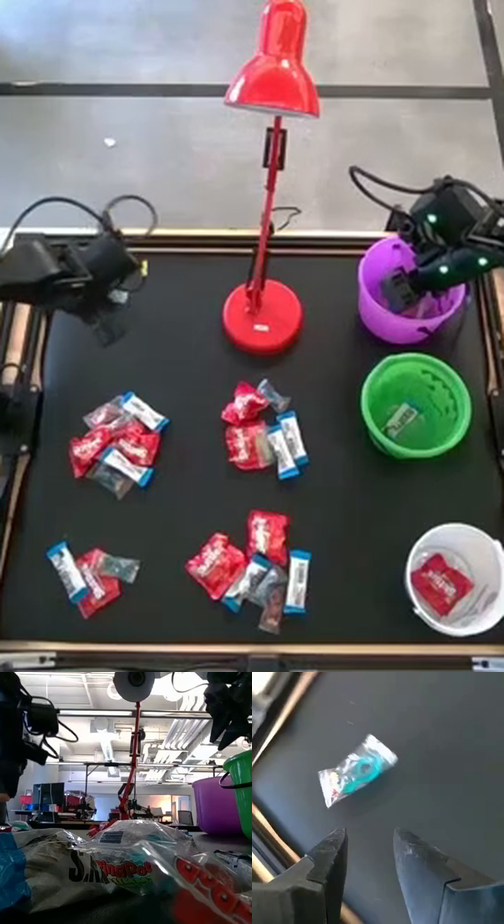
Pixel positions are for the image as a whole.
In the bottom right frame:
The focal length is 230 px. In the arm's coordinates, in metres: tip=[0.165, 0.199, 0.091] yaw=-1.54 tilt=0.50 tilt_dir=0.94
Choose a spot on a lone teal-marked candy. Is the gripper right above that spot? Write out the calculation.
Lone teal-marked candy: pixel (357, 777)
Spot straight below the gripper: (409, 816)
Offset right in the picture ≈ -0.044 m
Offset up in the picture ≈ 0.035 m
Picture right, in the arm's axes = (cos(yaw), sin(yaw)) = (cos(-1.54), sin(-1.54)) = (0.031, -1.000)
Picture up, in the arm's axes = (-sin(yaw), cos(yaw)) = (1.000, 0.031)
Move = offset right * picture right + offset up * picture up = -0.044 * (0.031, -1.000) + 0.035 * (1.000, 0.031) = (0.034, 0.045) m
New position = tip + move = (0.165, 0.199) + (0.034, 0.045) = (0.199, 0.244) m
Length of the move = sqrt(0.034^2 + 0.045^2) = 0.056 m
Lined up (within 0.02 m)? 0.056 >= 0.02, so no
